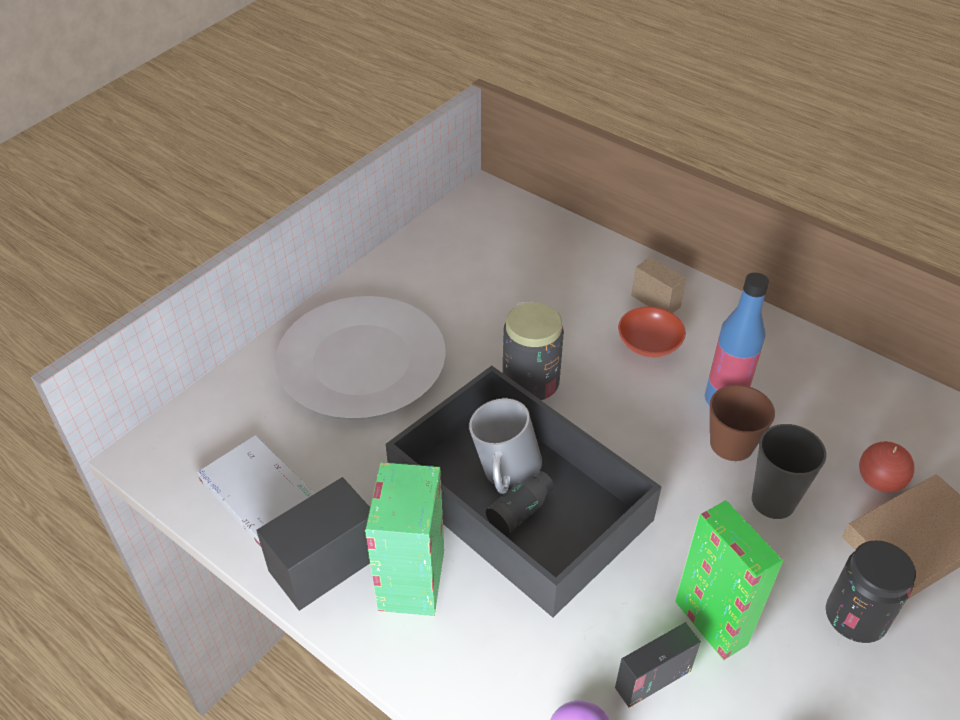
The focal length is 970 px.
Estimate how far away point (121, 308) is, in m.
2.745
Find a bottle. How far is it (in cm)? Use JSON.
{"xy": [740, 339], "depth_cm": 130.7}
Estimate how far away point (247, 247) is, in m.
1.409
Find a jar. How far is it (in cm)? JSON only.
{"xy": [533, 348], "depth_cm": 134.3}
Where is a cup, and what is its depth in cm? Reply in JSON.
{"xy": [789, 455], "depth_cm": 127.8}
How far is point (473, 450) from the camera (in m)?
1.359
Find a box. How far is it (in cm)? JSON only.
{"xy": [406, 538], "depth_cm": 106.6}
